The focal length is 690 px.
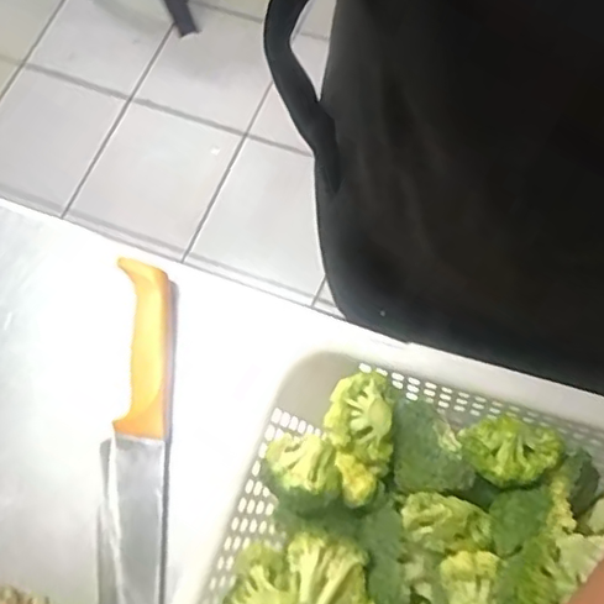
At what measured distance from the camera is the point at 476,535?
42.5 cm

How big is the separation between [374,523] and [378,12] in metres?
0.318

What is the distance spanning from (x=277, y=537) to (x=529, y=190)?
0.957 feet

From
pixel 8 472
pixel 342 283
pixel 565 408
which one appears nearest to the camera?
pixel 565 408

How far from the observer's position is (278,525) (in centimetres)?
47.4

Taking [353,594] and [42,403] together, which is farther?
[42,403]

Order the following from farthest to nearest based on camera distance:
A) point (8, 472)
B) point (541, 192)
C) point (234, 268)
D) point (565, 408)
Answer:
point (234, 268) > point (8, 472) > point (565, 408) > point (541, 192)

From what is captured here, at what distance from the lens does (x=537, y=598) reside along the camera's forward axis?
0.362 metres

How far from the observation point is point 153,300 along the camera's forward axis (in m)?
0.545

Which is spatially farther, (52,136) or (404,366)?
(52,136)

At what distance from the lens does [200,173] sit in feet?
5.442

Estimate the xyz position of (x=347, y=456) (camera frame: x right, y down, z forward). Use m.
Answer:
(0.030, 0.094, 0.445)

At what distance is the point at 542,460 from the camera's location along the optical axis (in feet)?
1.379

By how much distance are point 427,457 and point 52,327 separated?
1.043 ft

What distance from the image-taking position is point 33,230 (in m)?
0.605

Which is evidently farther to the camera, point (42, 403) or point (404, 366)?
point (42, 403)

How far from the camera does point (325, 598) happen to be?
422mm

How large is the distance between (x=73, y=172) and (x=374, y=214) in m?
1.297

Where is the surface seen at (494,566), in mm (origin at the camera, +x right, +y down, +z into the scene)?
(110, 147, 400)

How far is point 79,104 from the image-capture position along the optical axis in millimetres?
1636

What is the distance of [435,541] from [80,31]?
1.592 meters

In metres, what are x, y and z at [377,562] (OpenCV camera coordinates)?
(0.048, 0.155, 0.439)

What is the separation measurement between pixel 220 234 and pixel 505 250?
1.217m
